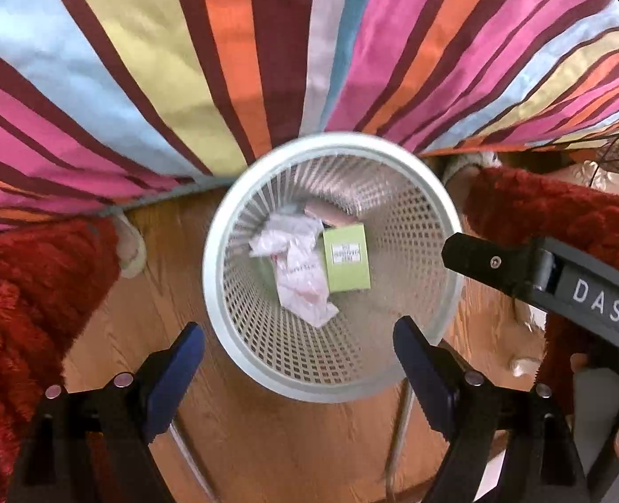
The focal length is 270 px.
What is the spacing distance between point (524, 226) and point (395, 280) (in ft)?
0.603

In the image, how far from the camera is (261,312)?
0.320 meters

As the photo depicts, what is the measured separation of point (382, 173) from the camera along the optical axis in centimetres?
26.2

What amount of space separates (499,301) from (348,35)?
668 millimetres

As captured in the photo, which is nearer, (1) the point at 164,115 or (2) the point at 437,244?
(1) the point at 164,115

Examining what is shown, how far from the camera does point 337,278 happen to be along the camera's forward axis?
0.355 meters

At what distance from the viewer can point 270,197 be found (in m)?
0.289

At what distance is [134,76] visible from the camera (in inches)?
3.14

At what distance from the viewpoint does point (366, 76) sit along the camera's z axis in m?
0.124

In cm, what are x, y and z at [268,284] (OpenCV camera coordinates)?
(-6.1, 5.0, 40.9)

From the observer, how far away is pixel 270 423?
0.476m

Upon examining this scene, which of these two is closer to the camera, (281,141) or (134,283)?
(281,141)

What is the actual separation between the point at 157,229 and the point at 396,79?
417 mm

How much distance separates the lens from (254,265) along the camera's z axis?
365 millimetres

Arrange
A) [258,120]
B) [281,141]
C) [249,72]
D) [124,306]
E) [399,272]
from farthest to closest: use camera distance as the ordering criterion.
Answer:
1. [124,306]
2. [399,272]
3. [281,141]
4. [258,120]
5. [249,72]

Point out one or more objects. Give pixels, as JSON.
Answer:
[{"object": "white mesh wastebasket", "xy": [445, 242]}]

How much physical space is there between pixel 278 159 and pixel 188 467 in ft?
2.221

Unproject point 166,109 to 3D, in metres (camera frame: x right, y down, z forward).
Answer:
(-0.071, -0.072, 0.111)
